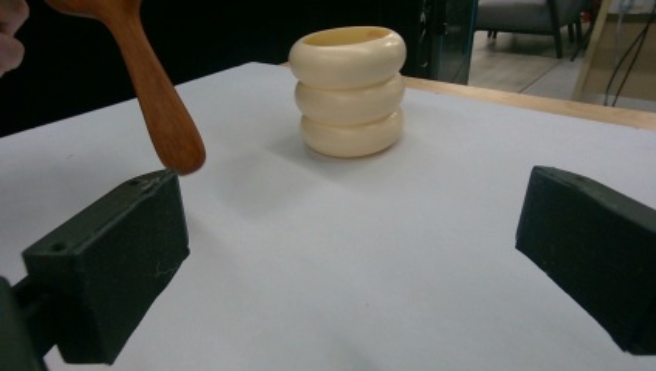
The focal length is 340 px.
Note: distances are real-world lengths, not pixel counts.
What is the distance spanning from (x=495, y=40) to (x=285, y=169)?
3.975 metres

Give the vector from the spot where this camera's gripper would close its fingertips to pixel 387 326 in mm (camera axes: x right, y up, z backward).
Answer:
(22, -64, -58)

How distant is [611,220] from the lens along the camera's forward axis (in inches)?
2.66

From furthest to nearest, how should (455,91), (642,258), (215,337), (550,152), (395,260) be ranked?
(455,91), (550,152), (395,260), (215,337), (642,258)

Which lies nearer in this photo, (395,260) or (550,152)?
(395,260)

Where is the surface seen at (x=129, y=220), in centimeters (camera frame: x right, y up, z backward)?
(-3.9, -0.7, -6.6)

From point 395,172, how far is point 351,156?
4.6cm

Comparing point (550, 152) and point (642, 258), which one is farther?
point (550, 152)

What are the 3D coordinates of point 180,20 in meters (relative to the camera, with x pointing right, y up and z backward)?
(-0.350, 0.396, -0.796)

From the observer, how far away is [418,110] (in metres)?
0.395

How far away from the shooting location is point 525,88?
2.314 m

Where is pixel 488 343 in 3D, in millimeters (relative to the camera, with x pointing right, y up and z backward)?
(77, -75, -158)

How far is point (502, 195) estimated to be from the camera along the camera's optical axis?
0.816 feet

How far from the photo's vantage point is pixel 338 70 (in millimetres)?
265

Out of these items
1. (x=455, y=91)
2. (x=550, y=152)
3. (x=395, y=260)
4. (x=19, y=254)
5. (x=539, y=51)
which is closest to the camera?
(x=395, y=260)

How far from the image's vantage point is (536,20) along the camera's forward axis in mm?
2804

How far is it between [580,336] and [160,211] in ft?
0.617

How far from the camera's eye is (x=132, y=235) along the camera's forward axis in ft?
0.221

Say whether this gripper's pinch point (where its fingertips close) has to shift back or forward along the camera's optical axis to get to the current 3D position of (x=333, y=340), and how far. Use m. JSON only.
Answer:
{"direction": "forward", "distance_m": 0.055}

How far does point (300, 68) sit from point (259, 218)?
0.427ft

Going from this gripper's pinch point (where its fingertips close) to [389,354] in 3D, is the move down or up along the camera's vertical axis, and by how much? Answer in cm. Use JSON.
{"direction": "down", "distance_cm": 7.2}

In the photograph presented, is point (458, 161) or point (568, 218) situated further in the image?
point (458, 161)

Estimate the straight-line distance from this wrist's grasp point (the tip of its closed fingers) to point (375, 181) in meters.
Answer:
0.172

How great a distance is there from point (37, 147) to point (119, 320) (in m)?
0.477

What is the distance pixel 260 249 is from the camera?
0.227 metres

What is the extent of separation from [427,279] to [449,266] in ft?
0.054

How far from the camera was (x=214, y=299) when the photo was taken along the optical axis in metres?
0.196
